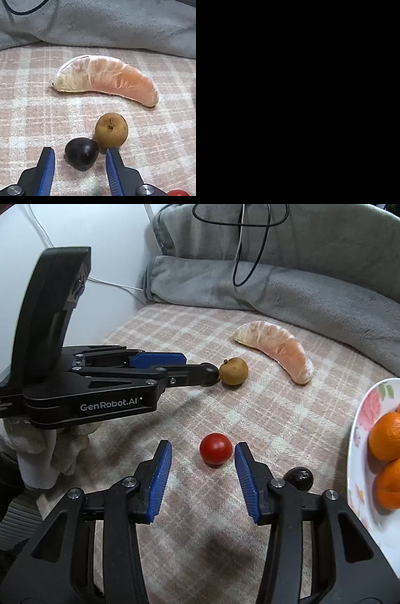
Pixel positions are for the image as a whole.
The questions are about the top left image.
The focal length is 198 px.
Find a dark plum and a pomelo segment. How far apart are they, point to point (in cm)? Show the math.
Dark plum: pixel (81, 152), depth ≈ 13.5 cm
Pomelo segment: pixel (107, 79), depth ≈ 19.2 cm
Difference in the image plane ≈ 6.3 cm
Depth difference = 19.2 - 13.5 = 5.7 cm
Distance = √(difference in the image plane² + depth difference²) = √(6.3² + 5.7²) = 8.5 cm
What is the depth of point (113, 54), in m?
0.247
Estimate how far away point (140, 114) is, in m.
0.189
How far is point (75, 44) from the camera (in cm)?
23.6
